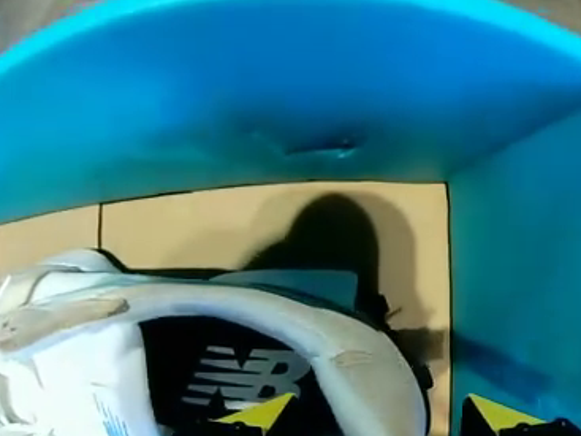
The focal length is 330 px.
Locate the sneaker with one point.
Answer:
(92, 363)

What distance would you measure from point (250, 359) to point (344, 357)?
6.5cm

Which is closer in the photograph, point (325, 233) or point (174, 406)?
point (174, 406)

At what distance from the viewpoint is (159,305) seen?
0.087 meters

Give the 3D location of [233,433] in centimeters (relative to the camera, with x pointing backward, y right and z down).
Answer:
(-7.1, -1.8, 5.3)

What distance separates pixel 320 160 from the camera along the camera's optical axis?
0.485ft

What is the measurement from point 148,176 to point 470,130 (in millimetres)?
142

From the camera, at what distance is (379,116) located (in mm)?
104

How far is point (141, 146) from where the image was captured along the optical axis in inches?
4.65

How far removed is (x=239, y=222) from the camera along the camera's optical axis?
0.180 metres

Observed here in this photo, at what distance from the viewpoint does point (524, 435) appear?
0.175 ft

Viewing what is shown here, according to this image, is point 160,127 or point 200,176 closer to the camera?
point 160,127

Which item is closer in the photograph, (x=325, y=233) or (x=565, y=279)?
(x=565, y=279)

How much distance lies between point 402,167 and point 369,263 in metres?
0.055

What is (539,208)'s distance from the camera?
3.78 inches

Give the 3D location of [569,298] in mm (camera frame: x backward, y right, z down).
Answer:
(-77, 89, 23)

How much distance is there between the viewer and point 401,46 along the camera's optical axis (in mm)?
66

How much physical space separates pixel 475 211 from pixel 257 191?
0.114 metres
